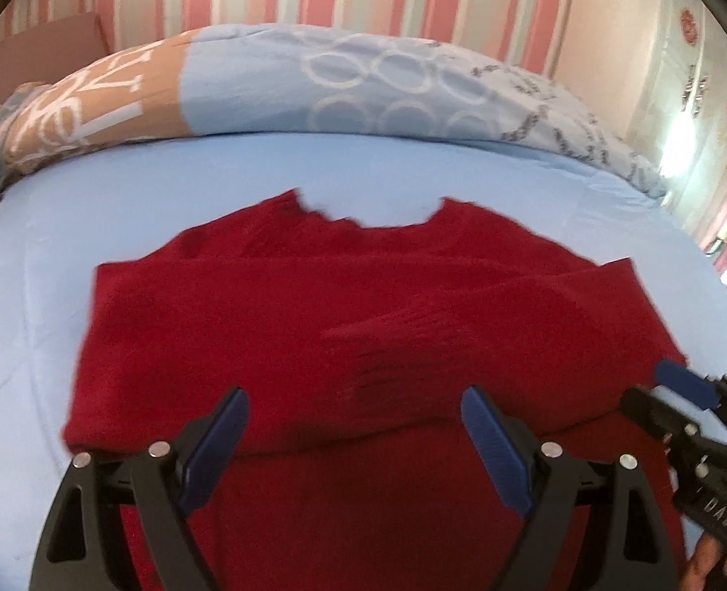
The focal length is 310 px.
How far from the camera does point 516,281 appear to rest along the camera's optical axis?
0.619 feet

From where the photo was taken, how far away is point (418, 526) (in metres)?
0.109

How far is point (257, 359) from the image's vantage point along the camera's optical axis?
0.490ft

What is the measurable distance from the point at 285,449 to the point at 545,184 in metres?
0.488

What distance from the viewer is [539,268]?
233 millimetres

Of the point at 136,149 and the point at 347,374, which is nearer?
the point at 347,374

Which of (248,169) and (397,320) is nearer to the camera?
(397,320)

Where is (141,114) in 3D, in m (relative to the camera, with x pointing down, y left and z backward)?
(-0.284, 0.338, -0.314)

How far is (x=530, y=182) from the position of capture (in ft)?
1.269

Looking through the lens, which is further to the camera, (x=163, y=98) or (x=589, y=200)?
(x=589, y=200)

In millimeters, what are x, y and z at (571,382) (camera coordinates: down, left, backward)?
(52, -128, -150)

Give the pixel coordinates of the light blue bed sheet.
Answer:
[31, 284]

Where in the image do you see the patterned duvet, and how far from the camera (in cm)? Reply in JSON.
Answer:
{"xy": [264, 85], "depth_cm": 33.9}

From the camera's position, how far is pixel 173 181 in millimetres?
288

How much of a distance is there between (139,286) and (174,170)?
0.747ft

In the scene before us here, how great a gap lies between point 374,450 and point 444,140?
17.95 inches

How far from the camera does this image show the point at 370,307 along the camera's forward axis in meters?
0.180

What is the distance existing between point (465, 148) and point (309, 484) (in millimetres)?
482

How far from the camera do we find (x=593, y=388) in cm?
14.7
